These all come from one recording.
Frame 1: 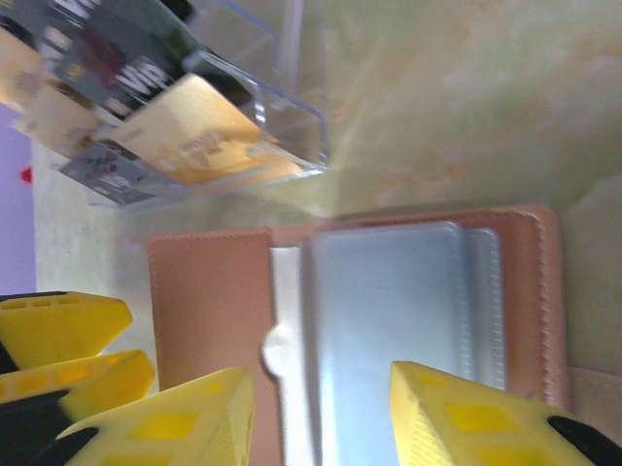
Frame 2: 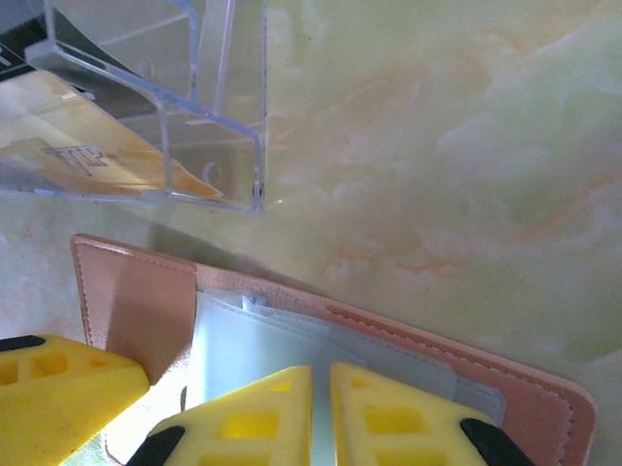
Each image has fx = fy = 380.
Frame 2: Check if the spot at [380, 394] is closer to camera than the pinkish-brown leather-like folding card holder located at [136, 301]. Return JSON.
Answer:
{"value": true}
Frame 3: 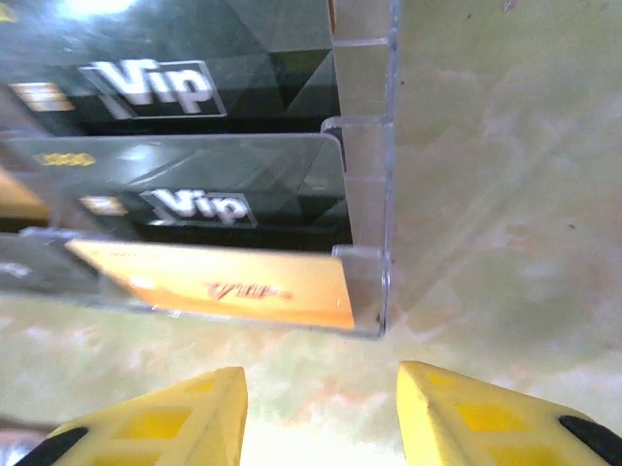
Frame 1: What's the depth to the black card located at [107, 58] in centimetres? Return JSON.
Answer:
{"value_cm": 14.4}
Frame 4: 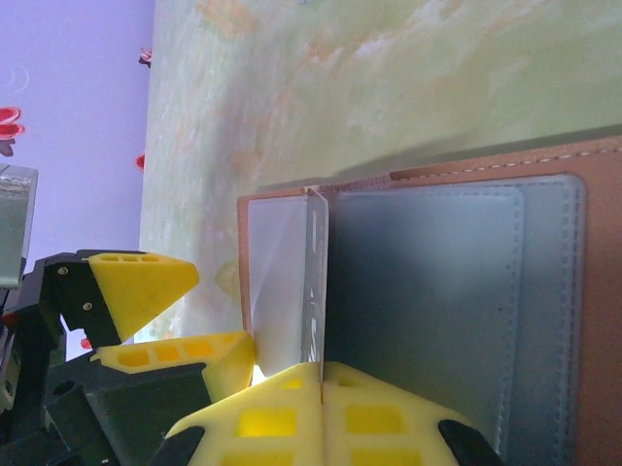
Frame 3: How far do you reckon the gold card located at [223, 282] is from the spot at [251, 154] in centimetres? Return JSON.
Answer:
{"value_cm": 5.3}
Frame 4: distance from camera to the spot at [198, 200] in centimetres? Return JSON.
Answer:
{"value_cm": 28.3}
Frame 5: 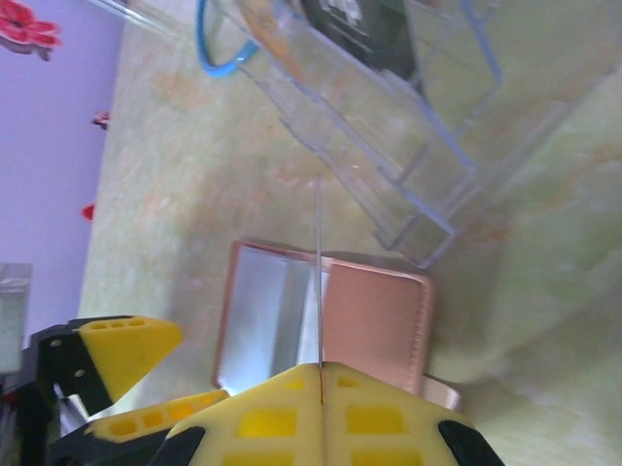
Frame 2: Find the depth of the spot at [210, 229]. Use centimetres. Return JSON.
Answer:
{"value_cm": 12.1}
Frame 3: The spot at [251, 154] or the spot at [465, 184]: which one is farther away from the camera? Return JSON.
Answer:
{"value": "spot at [465, 184]"}
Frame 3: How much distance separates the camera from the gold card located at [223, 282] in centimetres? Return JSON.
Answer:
{"value_cm": 12.3}
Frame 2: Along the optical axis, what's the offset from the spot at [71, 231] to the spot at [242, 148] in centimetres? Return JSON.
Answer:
{"value_cm": -6.1}
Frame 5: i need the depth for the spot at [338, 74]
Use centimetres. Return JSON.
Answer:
{"value_cm": 22.6}
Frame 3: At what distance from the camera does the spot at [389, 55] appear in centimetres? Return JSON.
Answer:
{"value_cm": 14.7}
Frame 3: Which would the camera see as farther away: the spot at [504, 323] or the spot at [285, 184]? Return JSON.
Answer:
{"value": "spot at [504, 323]"}
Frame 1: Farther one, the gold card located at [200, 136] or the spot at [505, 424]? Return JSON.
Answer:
{"value": "gold card located at [200, 136]"}
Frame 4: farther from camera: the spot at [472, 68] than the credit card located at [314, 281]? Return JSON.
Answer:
{"value": false}
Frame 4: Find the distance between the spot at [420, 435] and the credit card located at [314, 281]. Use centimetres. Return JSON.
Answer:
{"value_cm": 7.0}
